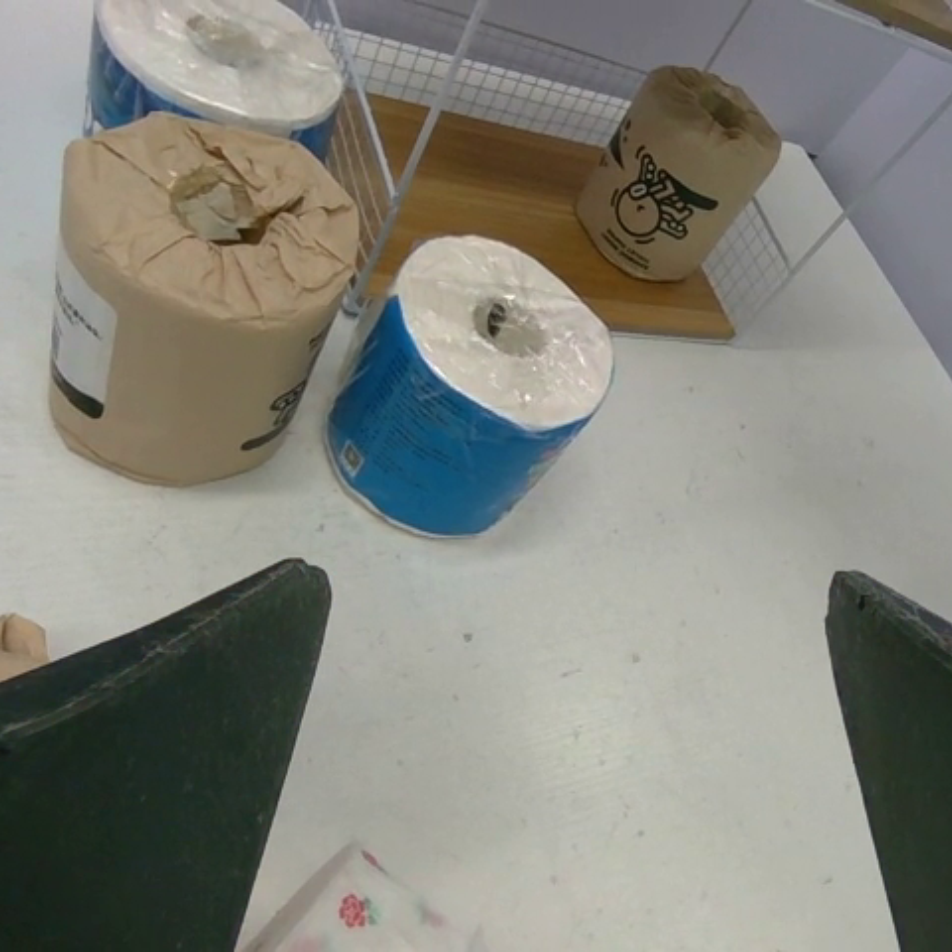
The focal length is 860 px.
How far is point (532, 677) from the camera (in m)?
0.418
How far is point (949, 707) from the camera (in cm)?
9.7
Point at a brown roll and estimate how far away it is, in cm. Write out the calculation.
Location: (691, 153)
Endpoints: (622, 269), (732, 85)
Span in pixels = sqrt((732 - 622)^2 + (269 - 85)^2) = 214 px
Actual span ≈ 14.4 cm
Distance from the camera = focal length * actual span / span in pixels = 860 * 14.4 / 214 = 57.9 cm
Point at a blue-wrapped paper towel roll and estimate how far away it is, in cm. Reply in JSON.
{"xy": [480, 357], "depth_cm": 36.9}
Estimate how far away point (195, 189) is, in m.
0.332
